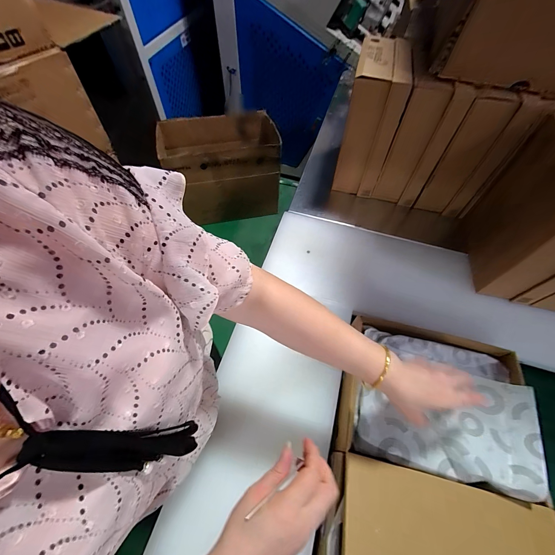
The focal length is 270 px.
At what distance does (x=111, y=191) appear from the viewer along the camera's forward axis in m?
0.182

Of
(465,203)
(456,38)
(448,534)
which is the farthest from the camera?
(465,203)

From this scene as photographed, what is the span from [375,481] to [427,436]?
11.4 centimetres

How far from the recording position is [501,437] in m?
0.427

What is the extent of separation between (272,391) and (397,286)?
410 mm

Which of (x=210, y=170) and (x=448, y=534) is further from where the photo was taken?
(x=210, y=170)

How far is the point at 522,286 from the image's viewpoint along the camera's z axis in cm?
59.0

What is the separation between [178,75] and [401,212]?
1.444 metres

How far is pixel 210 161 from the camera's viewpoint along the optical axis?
130.1 cm

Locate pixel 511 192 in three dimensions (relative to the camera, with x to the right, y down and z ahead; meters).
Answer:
(0.533, -0.195, 0.618)

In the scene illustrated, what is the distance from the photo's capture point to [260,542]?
0.249 metres

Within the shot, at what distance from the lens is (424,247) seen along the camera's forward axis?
0.711 metres

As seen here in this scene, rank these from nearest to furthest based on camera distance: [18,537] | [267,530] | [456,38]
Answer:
[18,537], [267,530], [456,38]

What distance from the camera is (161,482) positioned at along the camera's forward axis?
0.282 m

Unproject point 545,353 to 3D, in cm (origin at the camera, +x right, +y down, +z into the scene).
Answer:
(57.1, 16.1, 58.4)

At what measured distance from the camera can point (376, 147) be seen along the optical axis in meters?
0.693

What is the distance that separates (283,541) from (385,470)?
0.224m

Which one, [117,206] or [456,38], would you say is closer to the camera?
[117,206]

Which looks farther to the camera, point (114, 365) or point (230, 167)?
point (230, 167)

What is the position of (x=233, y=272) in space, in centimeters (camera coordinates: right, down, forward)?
(-4.6, -0.5, 27.9)

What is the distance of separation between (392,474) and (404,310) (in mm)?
376

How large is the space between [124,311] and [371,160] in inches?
28.33

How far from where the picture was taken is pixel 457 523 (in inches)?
14.61
